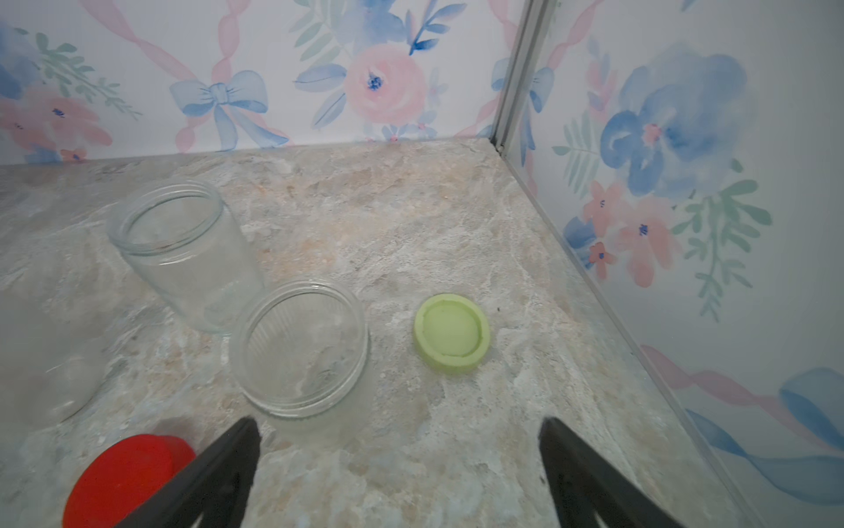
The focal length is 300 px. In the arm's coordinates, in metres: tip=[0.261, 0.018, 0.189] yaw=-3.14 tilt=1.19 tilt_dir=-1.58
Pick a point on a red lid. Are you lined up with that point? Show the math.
Red lid: at (136, 466)
Where the gripper would land if lowered straight down: (395, 499)
Error right in the picture ≈ -0.189 m
Error up in the picture ≈ 0.011 m
Picture right, in the arm's axes = (cos(yaw), sin(yaw)) = (cos(-3.14), sin(-3.14)) = (-1.000, -0.002)
Picture up, in the arm's axes = (-sin(yaw), cos(yaw)) = (0.002, -1.000)
Move = error right * picture right + error up * picture up = -0.189 * (-1.000, -0.002) + 0.011 * (0.002, -1.000) = (0.189, -0.011) m
Target = tip + move = (0.261, 0.018) + (0.189, -0.011) = (0.450, 0.007) m
Length of the move = sqrt(0.189^2 + (-0.011)^2) = 0.189 m
Lined up (within 0.02 m)? 0.189 >= 0.02, so no
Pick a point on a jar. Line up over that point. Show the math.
Jar: at (206, 294)
Where the gripper would land if lowered straight down: (395, 499)
Error right in the picture ≈ -0.167 m
Error up in the picture ≈ 0.122 m
Picture right, in the arm's axes = (cos(yaw), sin(yaw)) = (cos(-3.14), sin(-3.14)) = (-1.000, -0.002)
Picture up, in the arm's axes = (-sin(yaw), cos(yaw)) = (0.002, -1.000)
Move = error right * picture right + error up * picture up = -0.167 * (-1.000, -0.002) + 0.122 * (0.002, -1.000) = (0.167, -0.122) m
Target = tip + move = (0.261, 0.018) + (0.167, -0.122) = (0.428, -0.104) m
Length of the move = sqrt(0.167^2 + (-0.122)^2) = 0.207 m
Lined up already (within 0.02 m)? 0.207 >= 0.02, so no
